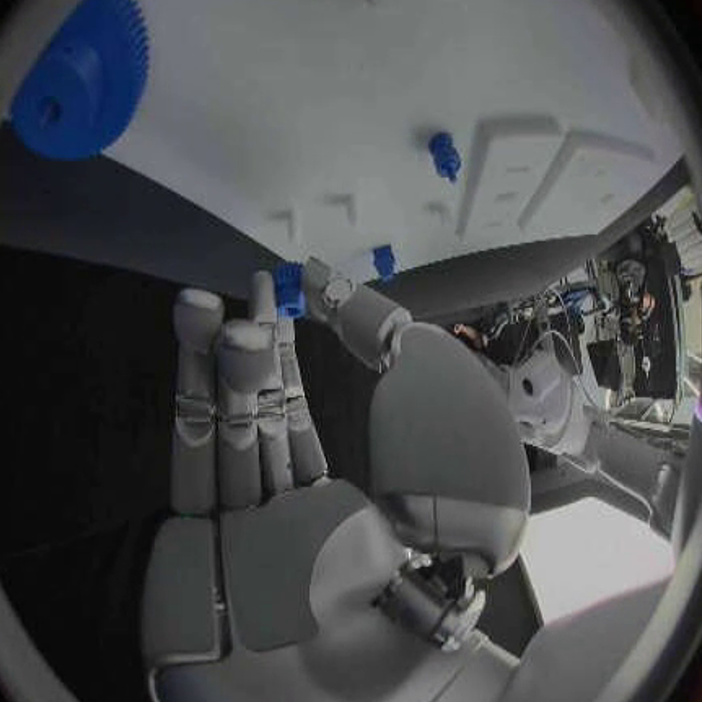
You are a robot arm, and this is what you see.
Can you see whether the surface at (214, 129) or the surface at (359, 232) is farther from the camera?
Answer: The surface at (359, 232)
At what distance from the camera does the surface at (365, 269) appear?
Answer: 251 millimetres
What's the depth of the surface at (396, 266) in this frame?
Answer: 252 millimetres
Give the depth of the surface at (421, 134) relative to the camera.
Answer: 93 millimetres
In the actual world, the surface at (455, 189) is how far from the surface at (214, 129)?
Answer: 153 millimetres
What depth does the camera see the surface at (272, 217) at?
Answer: 135 millimetres
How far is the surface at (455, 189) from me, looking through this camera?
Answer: 134 millimetres
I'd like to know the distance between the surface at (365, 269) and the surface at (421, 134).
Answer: 160 millimetres
